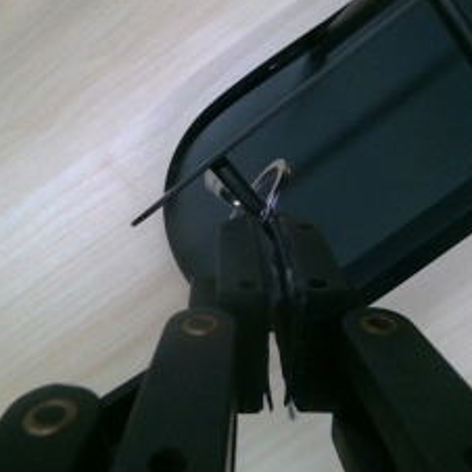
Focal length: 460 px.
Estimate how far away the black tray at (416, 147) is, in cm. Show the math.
True size ≈ 16.1 cm
Edges: (320, 25), (469, 230)
Size in pixels = √((469 − 320)² + (230 − 25)²) = 253 px
Depth = focal length × true size ÷ size in pixels = 460 × 16.1 ÷ 253 = 29.3 cm
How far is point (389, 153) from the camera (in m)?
0.29
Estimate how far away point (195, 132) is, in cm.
28.1
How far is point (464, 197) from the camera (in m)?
0.29
